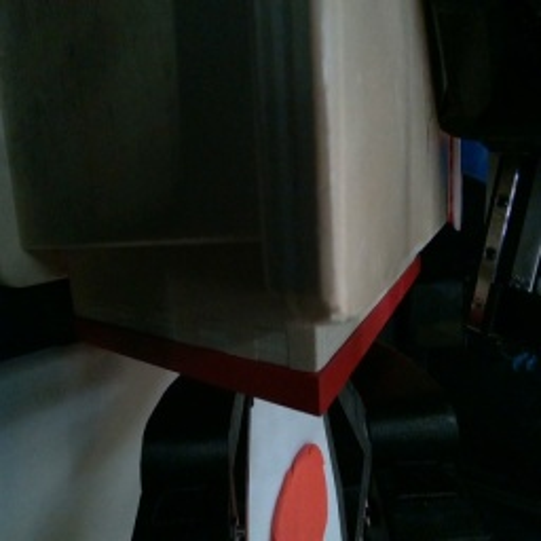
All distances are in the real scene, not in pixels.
| pixel (385, 489) distance from pixel (423, 472) | 0.4 in |
| pixel (151, 501) depth value | 2.7 in |
| d(pixel (229, 478), pixel (151, 465)) | 0.7 in |
| depth at pixel (423, 472) | 2.8 in |
| pixel (151, 465) distance from lens | 2.7 in |
| estimated depth of pixel (449, 495) | 2.7 in |
